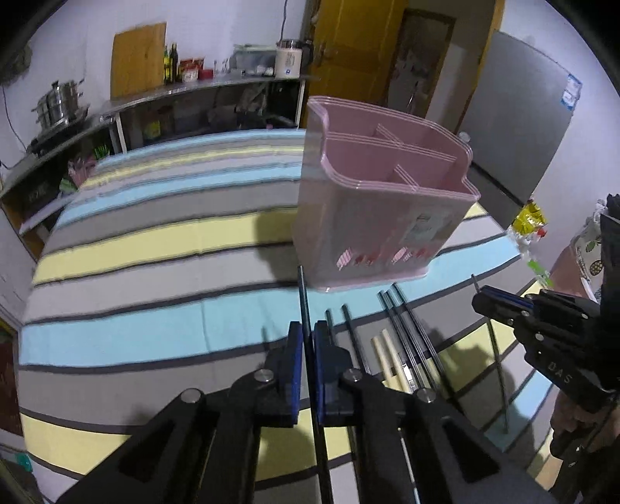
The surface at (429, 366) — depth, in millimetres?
179 mm.

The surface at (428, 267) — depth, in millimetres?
251 mm.

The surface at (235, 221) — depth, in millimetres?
249 mm.

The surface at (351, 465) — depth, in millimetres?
124 mm.

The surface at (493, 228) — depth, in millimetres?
327 mm.

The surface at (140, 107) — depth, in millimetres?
833 mm.

